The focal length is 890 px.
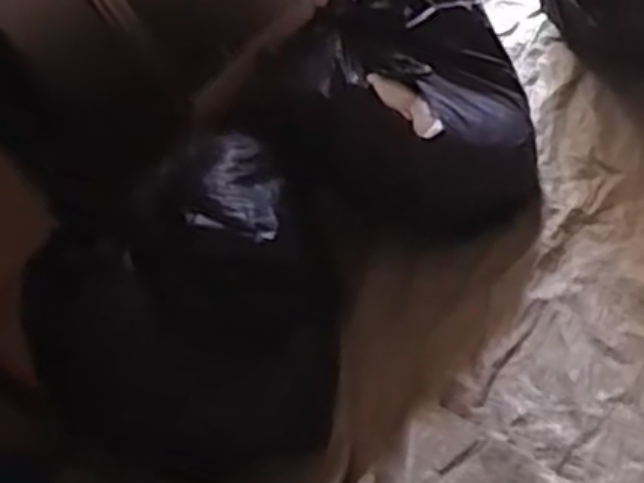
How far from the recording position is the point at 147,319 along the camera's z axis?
3.816ft

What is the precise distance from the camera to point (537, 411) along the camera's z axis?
1094 millimetres

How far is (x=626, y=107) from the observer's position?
133.0cm

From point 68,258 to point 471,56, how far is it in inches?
23.46

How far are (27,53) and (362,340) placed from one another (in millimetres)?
563

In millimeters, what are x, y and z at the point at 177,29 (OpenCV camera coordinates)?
(-192, -309, 1431)

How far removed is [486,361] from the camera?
115.6cm

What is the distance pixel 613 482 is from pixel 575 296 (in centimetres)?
27.0

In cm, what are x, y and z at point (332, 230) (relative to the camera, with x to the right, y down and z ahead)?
(2.2, -1.4, 122.1)

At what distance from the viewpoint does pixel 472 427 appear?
43.59 inches

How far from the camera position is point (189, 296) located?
46.15 inches

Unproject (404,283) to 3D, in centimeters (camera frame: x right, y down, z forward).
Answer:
(11.6, 5.7, 123.7)

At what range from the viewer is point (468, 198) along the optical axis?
1.23 metres

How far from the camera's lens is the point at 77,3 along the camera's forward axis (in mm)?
1321

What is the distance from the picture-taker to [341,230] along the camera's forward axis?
122.3 centimetres

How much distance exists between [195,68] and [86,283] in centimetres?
45.5
